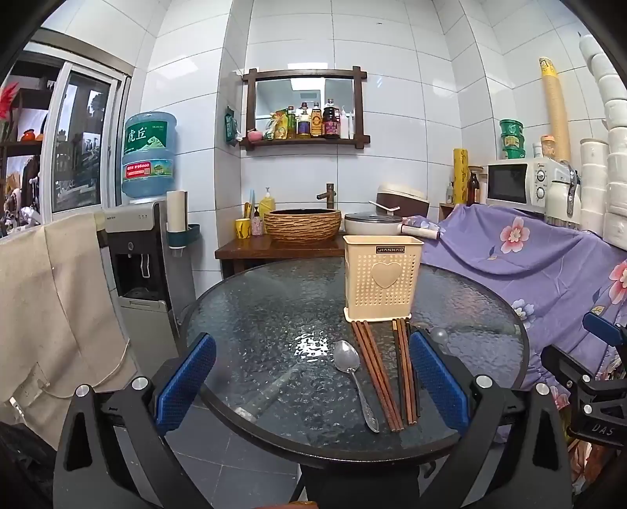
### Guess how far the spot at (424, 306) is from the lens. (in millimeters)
492 millimeters

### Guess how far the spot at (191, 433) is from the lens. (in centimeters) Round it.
80 centimeters

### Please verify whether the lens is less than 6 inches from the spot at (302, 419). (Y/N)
N

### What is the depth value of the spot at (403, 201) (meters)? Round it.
1.16 meters

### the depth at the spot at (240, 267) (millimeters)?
1067 millimeters

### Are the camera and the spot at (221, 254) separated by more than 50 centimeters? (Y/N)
Y

